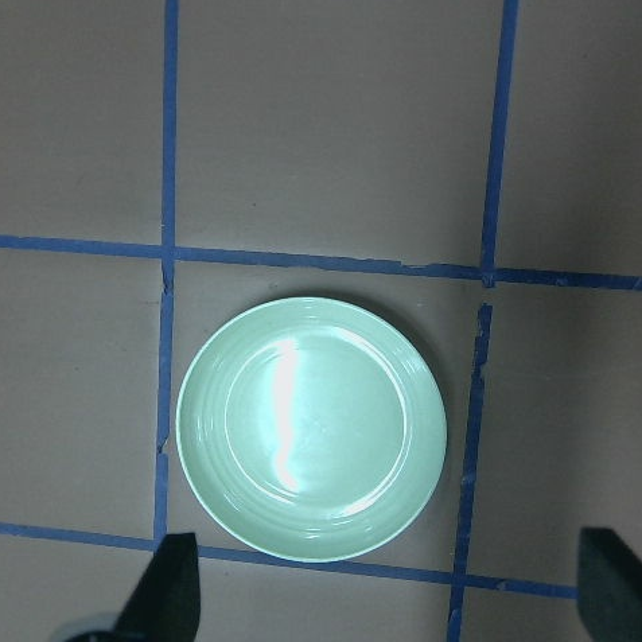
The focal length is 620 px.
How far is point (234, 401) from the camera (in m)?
0.487
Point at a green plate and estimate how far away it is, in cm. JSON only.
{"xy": [311, 427], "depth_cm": 48.5}
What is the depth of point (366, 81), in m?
0.450
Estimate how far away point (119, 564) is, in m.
0.522
